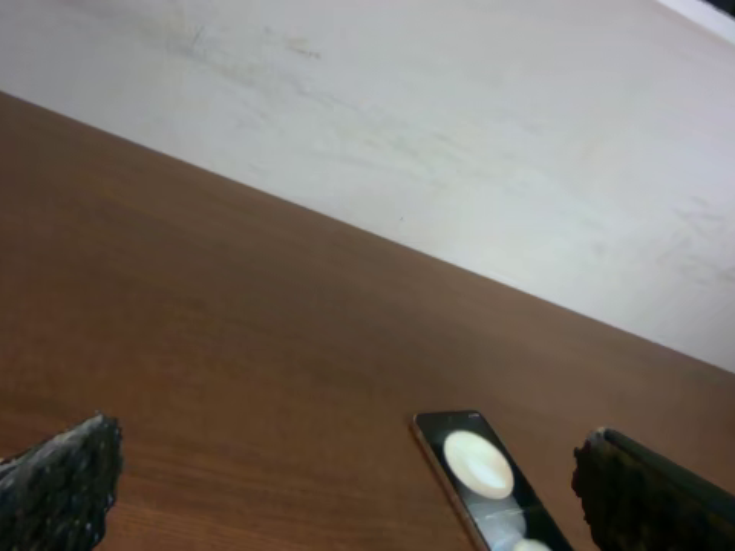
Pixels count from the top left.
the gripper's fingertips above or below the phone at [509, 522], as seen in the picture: above
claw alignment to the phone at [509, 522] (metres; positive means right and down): (+0.099, +0.215)
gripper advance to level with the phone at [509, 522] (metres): 0.150
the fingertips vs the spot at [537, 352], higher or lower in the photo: lower
